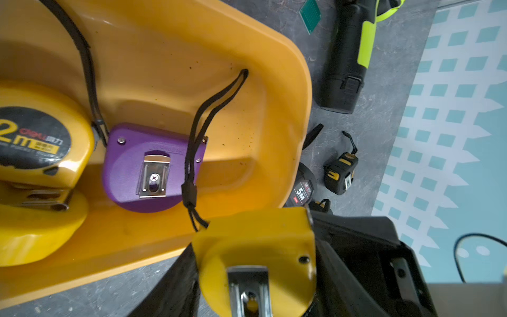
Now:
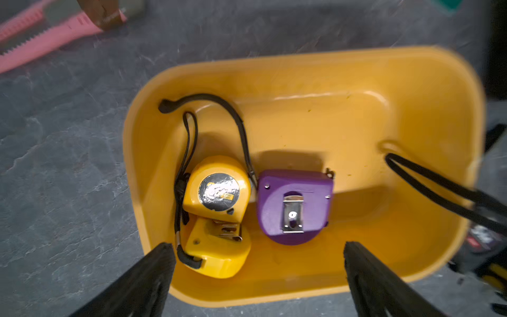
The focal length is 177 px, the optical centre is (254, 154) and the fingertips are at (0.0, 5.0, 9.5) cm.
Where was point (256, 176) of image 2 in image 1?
[106, 127]
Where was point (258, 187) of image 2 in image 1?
[108, 142]
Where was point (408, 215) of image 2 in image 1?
[262, 182]
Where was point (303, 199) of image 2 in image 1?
[170, 160]
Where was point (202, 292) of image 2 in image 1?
out of view
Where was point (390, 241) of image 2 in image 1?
[246, 203]
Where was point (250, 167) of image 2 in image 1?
[97, 114]
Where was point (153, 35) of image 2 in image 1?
out of view
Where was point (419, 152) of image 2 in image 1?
[276, 131]
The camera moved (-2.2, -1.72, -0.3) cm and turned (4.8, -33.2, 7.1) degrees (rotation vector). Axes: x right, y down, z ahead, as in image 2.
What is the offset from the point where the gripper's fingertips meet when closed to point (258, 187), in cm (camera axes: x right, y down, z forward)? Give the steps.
Same point in image 1: (108, 142)
Lens distortion: small
With the camera's turn undone = (108, 142) rotated by (-4.8, 33.2, -7.1) degrees = (235, 167)
Parallax in x = 235 - 258 = -23 px
Pixels from centre = 235 - 254 = -19 px
Depth = (focal length * move right - pixels from centre * move ahead) / parallax = (177 * (-2.2) - (-19) * (-0.3)) / (-23) = (-389.4 - 5.7) / (-23) = -395.1 / (-23) = 17.2 cm
Right of the camera: about 0.4 cm
Down from the camera: about 3.0 cm
From the fingertips = (right, down, depth) - fingertips = (0.4, 3.0, 17.2) - (0.0, 5.0, 9.5) = (0.4, -2.0, 7.7) cm
Would the fingertips close on that exact spot? no
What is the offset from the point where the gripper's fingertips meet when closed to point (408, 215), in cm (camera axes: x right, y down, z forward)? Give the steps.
Same point in image 1: (262, 182)
Lens distortion: small
With the camera's turn undone = (262, 182) rotated by (-4.8, 33.2, -7.1) degrees = (389, 197)
Parallax in x = 389 - 408 = -19 px
Pixels from centre = 389 - 254 = 135 px
Depth = (focal length * move right - pixels from centre * move ahead) / parallax = (177 * (-2.2) - 135 * (-0.3)) / (-19) = (-389.4 - (-40.5)) / (-19) = -348.9 / (-19) = 18.4 cm
Right of the camera: about 16.0 cm
Down from the camera: about 5.9 cm
From the fingertips = (right, down, depth) - fingertips = (16.0, 5.9, 18.4) - (0.0, 5.0, 9.5) = (16.0, 0.9, 8.9) cm
Would the fingertips close on that exact spot? no
